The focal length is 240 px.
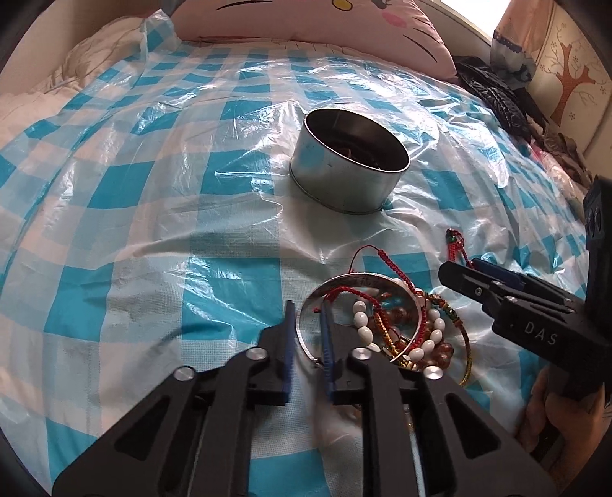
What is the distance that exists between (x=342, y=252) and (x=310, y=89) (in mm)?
328

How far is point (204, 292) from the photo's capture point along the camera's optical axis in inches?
4.57

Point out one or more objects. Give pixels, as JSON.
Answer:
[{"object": "silver bangle", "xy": [344, 281]}]

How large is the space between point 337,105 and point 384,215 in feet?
0.678

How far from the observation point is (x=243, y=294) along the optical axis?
0.412 feet

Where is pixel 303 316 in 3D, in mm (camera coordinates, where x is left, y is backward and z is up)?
(0, -125, -37)

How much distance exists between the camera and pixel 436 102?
47.2cm

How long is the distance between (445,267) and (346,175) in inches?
3.82

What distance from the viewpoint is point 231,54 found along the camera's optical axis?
1.522 feet

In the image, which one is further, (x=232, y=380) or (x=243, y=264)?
(x=243, y=264)

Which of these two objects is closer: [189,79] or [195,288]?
[195,288]

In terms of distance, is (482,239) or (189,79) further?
(189,79)

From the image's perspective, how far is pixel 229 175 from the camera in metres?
0.173

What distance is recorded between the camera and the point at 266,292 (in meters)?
0.131

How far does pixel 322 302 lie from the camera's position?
0.128 metres

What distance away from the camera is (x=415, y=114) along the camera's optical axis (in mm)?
322

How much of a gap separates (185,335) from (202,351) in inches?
0.51

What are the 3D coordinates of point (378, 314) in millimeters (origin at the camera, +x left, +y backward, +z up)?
(-44, -130, -38)
